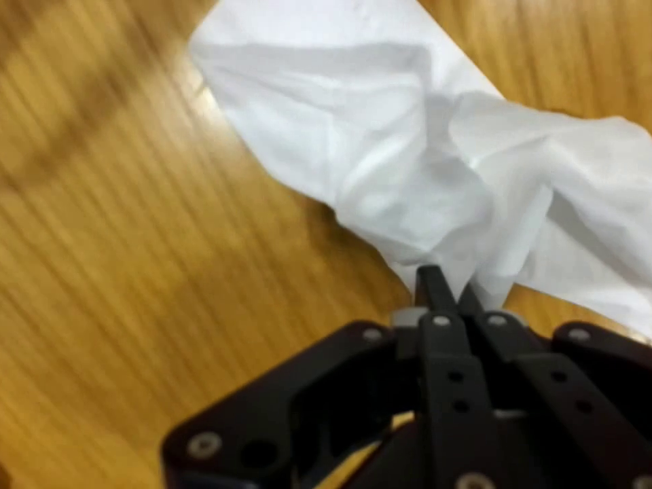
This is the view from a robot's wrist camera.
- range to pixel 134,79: 157 millimetres.
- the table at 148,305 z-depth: 196 millimetres.
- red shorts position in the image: Not in view.
